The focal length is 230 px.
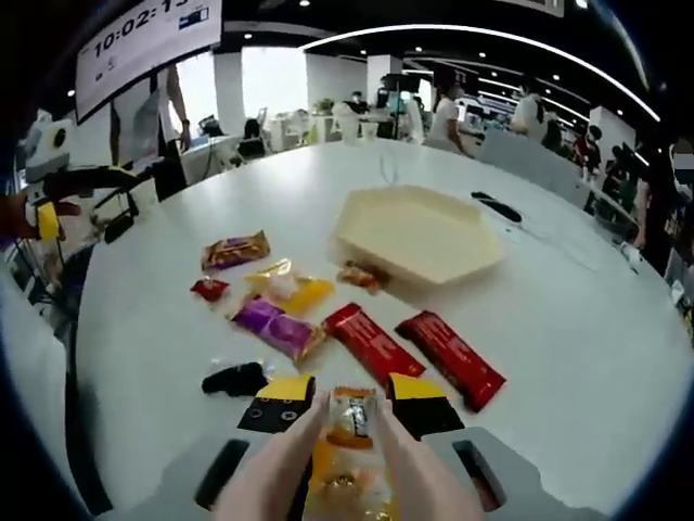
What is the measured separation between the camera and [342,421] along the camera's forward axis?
0.118 metres

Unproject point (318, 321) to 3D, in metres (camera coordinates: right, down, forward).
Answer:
(-0.028, 0.044, 0.186)

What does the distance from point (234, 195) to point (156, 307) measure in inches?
11.75

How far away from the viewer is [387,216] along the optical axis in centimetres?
31.1

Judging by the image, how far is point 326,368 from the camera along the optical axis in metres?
0.154

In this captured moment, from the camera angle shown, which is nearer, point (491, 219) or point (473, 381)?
point (473, 381)

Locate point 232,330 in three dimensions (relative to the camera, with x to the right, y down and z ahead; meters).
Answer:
(-0.103, 0.053, 0.175)

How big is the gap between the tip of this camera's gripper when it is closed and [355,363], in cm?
3.4

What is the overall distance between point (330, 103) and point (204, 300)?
4246mm

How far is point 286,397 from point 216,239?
286mm

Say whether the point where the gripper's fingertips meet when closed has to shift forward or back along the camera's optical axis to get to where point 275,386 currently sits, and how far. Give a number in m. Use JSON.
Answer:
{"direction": "back", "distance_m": 0.045}

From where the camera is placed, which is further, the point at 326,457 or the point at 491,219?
the point at 491,219

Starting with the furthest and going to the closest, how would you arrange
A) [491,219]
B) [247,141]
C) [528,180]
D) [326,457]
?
[247,141], [528,180], [491,219], [326,457]

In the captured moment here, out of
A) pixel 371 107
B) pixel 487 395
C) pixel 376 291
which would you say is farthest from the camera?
pixel 371 107

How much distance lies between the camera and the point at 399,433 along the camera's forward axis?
0.061m

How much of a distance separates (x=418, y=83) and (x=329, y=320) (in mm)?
3994

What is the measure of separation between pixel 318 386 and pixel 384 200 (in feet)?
0.888

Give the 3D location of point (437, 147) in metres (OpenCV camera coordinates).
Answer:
(0.782, -1.111, 1.767)

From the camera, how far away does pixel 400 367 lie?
0.142 meters

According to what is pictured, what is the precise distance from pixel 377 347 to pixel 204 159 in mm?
2400

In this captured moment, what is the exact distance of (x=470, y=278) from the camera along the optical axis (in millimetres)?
228

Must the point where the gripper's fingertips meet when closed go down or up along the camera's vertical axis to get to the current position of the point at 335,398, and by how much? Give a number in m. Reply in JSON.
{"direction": "down", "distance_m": 0.030}

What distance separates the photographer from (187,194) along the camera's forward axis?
0.457 meters

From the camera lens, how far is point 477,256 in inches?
8.74

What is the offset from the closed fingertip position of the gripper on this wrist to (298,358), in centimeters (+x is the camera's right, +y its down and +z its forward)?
(-4.8, 0.7, 2.2)

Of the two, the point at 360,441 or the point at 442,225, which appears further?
the point at 442,225

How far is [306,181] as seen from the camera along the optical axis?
0.448m
